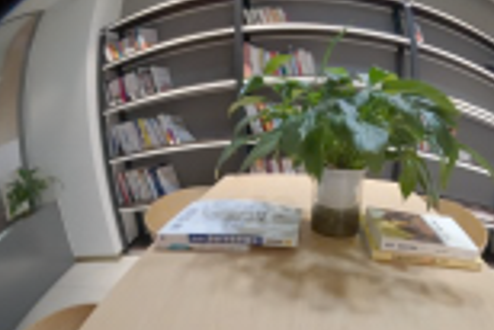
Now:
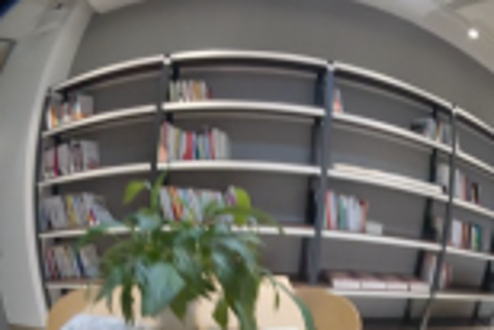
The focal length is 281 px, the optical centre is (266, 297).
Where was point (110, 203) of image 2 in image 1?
[190, 123]
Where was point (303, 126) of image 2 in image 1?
[386, 53]
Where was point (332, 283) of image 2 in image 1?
hidden
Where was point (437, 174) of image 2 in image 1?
out of view
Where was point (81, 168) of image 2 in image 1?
[154, 91]
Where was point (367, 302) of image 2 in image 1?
hidden
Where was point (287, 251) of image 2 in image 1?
hidden
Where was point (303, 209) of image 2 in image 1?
hidden
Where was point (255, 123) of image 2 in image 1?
[338, 46]
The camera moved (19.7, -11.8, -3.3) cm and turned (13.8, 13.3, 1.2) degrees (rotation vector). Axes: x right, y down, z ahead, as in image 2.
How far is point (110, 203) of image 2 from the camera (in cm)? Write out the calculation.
Match in image 1: (190, 123)
Lens distortion: too large to triangulate
Depth ~ 184.7 cm
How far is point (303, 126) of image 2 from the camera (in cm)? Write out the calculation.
Match in image 1: (386, 53)
Lens distortion: too large to triangulate
Depth ~ 175.2 cm
